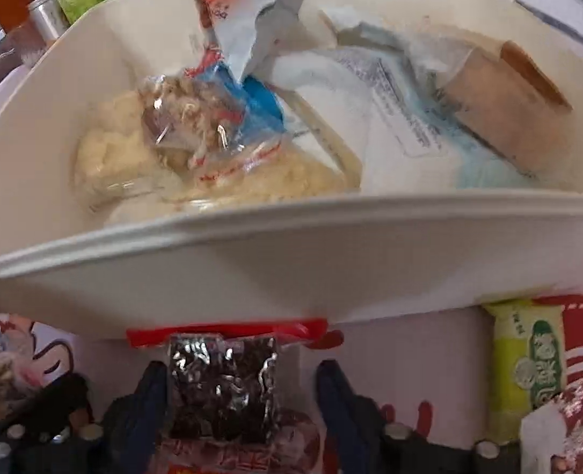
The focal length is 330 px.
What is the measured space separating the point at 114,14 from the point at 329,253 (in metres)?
0.254

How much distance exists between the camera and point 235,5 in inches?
5.38

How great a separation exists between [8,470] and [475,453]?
11.5 cm

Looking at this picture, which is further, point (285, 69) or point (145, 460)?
point (285, 69)

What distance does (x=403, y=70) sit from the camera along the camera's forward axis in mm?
147

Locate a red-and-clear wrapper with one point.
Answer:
(221, 396)

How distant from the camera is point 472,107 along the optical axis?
126 mm

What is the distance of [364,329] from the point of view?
0.424ft

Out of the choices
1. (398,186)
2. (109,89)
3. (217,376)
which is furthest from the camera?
(109,89)

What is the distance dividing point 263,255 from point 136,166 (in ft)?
0.378

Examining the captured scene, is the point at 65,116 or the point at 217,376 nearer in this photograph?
the point at 217,376

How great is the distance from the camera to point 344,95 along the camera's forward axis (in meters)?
0.152

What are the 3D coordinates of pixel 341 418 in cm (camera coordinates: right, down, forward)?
(1.6, 5.0, 8.2)

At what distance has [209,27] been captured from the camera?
0.552ft

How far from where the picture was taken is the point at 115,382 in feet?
0.387

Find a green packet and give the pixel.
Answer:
[525, 358]

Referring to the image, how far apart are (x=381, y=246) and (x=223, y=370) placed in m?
0.068

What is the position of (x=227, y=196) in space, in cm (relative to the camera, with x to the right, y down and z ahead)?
(-2.5, -1.6, 12.8)

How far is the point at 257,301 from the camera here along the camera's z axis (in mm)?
92
